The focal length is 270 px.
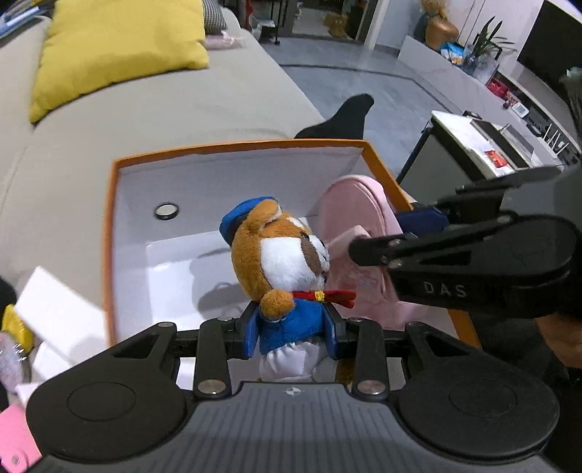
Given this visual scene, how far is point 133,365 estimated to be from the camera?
6.1cm

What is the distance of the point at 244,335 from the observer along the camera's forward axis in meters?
0.099

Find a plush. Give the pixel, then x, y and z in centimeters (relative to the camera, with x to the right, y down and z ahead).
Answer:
[287, 262], at (-0.3, 1.0, 13.8)

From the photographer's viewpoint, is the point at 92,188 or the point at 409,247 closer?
the point at 409,247

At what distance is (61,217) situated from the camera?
9.85 inches

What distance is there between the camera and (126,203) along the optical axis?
0.185 metres

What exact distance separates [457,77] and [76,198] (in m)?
2.331

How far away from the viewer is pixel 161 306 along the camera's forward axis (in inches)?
8.76

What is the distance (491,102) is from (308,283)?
2115mm

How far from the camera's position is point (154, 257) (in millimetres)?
245

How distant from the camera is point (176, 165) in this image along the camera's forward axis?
0.188 metres

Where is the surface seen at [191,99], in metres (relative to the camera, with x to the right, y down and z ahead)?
(-0.182, -0.255, 0.408)

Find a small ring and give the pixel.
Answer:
[166, 210]

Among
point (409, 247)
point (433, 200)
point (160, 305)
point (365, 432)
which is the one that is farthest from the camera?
point (433, 200)

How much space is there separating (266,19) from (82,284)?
7.306 feet

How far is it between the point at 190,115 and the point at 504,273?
44.8 centimetres

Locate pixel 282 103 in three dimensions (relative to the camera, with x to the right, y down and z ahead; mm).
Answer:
(-21, -256, 452)

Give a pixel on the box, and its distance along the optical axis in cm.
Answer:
[109,233], 13.5 cm

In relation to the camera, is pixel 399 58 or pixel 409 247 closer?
pixel 409 247

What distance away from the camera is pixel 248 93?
1.473 ft
